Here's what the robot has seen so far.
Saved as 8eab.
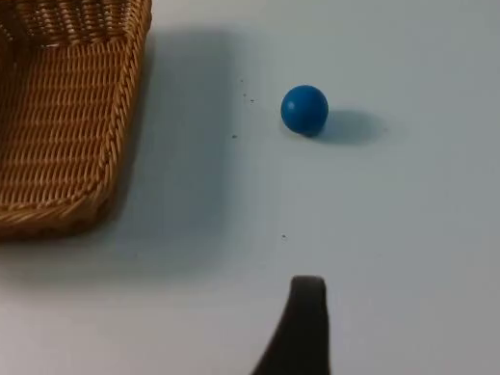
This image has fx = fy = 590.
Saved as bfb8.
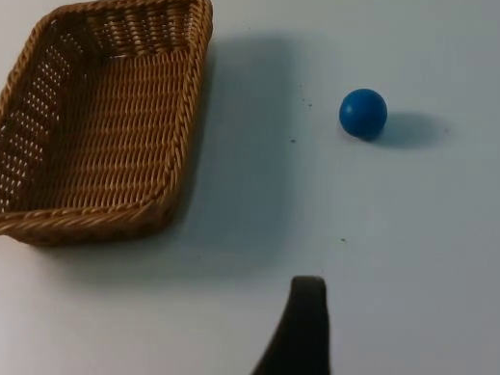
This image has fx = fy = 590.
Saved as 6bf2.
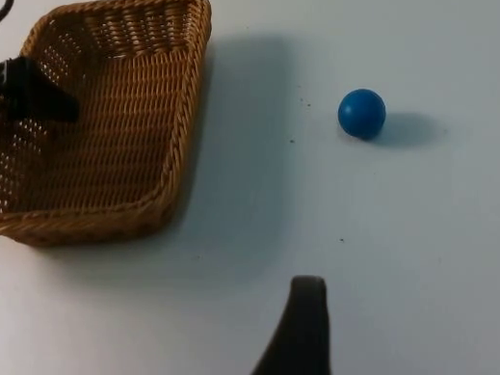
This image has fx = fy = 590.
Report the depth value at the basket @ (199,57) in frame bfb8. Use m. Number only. 0.572
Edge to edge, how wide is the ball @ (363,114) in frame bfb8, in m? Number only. 0.042
